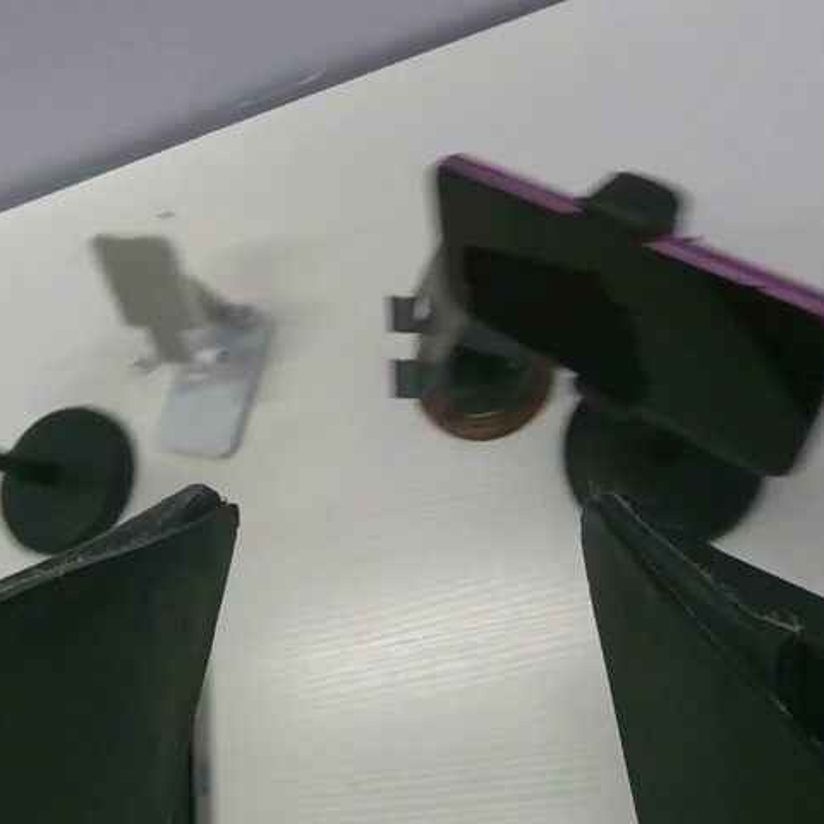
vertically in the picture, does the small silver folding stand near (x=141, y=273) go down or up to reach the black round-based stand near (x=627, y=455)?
Down
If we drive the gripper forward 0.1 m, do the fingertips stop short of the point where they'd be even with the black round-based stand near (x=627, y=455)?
Yes
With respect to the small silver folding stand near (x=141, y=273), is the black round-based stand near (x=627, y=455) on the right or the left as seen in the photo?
Right
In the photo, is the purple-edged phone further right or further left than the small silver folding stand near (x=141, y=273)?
Right
